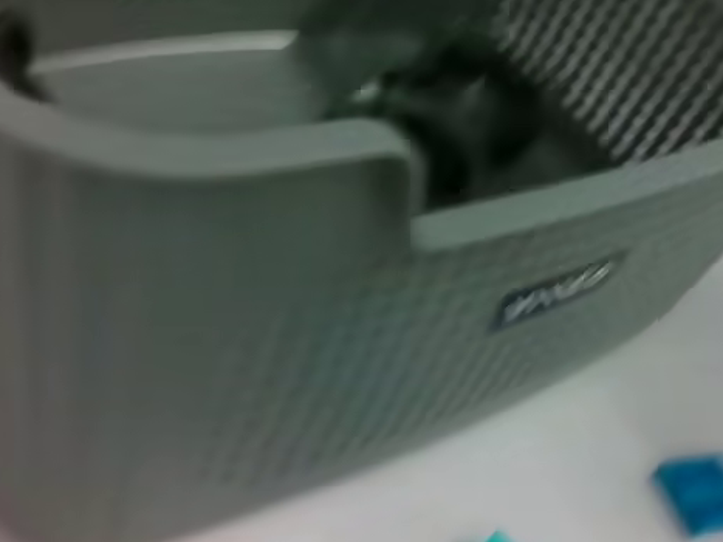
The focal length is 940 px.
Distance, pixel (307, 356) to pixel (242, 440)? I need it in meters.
roughly 0.039m
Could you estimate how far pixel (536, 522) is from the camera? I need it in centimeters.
roughly 36.5cm
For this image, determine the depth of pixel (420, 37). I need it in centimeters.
roughly 54.5cm
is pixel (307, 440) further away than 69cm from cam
nope
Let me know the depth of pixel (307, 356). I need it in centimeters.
roughly 24.9cm
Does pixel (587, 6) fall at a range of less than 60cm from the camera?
yep
